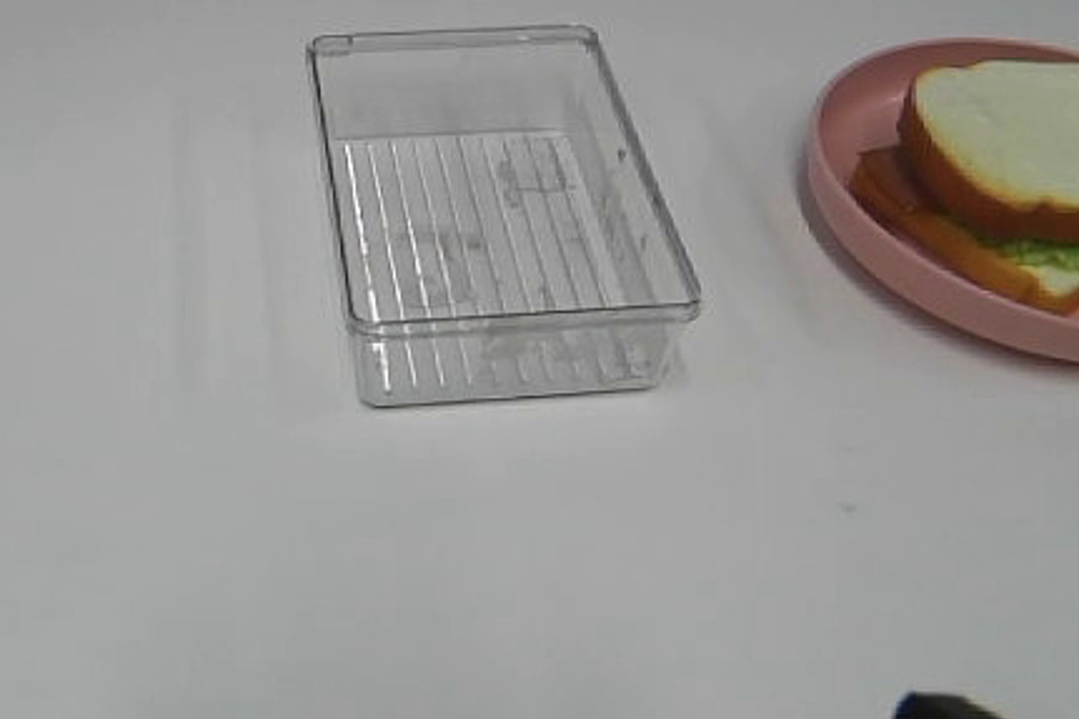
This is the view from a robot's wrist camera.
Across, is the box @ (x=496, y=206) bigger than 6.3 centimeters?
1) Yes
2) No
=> 1
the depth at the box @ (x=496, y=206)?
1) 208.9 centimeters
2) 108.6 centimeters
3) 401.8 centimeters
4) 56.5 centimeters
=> 4
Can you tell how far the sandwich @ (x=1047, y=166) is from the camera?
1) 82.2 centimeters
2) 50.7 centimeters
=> 2
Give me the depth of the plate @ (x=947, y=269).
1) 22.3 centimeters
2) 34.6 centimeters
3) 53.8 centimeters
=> 3
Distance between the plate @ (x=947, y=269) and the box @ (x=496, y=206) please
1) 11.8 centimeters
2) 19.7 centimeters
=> 2
